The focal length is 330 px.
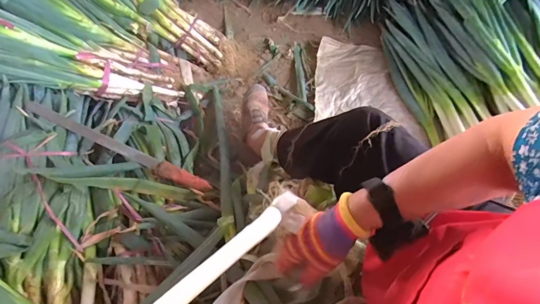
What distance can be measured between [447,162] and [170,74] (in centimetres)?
92.9

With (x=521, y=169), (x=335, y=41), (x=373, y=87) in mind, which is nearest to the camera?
(x=521, y=169)

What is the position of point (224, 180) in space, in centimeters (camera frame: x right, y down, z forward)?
(-11.3, 7.2, 82.8)

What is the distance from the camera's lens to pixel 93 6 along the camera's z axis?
1068mm

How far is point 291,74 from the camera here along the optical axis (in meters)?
1.22

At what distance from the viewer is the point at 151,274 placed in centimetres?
69.2

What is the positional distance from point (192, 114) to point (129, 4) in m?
0.43

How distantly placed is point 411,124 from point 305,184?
1.647ft

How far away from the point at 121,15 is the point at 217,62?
0.35 meters

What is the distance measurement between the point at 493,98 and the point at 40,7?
134.9 centimetres

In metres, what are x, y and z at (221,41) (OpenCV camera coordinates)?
(-0.172, -0.396, 1.185)

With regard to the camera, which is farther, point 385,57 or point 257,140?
point 385,57

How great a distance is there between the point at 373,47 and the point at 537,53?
1.636 feet

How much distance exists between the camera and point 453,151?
1.159ft

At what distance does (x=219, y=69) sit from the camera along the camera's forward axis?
3.965ft

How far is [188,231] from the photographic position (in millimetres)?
697

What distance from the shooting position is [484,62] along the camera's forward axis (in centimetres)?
96.6

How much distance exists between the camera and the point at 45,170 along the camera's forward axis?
701 mm

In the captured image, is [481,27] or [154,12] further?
[154,12]

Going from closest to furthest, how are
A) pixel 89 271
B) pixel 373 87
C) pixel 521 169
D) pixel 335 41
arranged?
pixel 521 169, pixel 89 271, pixel 373 87, pixel 335 41

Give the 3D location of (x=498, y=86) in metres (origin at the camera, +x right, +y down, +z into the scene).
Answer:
(0.657, -0.189, 0.955)

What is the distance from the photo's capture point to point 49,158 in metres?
0.73

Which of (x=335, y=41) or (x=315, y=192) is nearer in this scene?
(x=315, y=192)
